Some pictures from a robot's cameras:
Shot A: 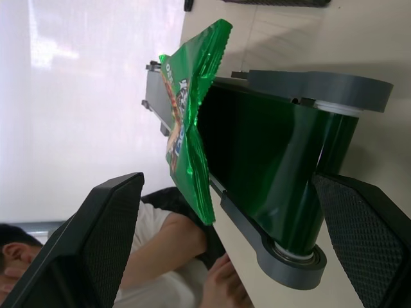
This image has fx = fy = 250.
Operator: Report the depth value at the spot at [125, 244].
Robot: 0.082 m
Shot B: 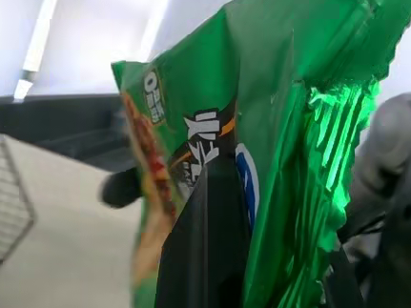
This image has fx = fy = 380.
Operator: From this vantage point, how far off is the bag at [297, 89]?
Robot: 0.060 m
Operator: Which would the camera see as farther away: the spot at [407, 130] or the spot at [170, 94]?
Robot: the spot at [407, 130]
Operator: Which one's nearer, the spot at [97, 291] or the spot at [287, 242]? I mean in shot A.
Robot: the spot at [97, 291]
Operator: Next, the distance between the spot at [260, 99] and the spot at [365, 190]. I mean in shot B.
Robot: 0.334 m
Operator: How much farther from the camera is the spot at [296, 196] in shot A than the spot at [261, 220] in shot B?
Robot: 0.053 m
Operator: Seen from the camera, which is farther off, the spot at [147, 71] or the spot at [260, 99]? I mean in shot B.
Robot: the spot at [147, 71]
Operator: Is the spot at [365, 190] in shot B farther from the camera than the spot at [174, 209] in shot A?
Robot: no
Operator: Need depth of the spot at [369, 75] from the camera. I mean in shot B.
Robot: 0.063 m
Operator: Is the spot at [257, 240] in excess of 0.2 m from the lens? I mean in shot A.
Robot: no
